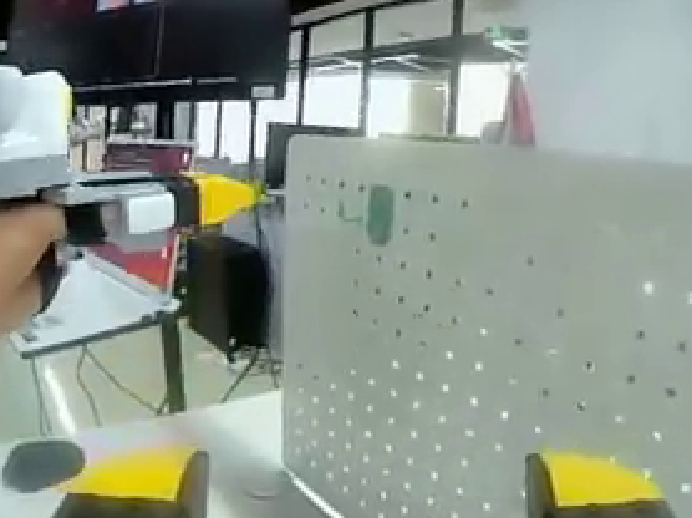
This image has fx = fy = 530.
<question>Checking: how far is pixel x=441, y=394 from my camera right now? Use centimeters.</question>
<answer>About 36.0 centimeters.</answer>
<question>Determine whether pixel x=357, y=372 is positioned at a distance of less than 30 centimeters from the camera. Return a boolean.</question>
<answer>False</answer>
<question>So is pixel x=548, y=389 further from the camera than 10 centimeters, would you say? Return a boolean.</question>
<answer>True</answer>
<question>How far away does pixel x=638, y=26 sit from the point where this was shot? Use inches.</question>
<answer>Maybe 86.9 inches.</answer>
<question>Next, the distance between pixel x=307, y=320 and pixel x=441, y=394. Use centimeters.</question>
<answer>Around 16.7 centimeters.</answer>
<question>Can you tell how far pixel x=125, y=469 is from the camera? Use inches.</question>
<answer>I'd estimate 4.0 inches.</answer>
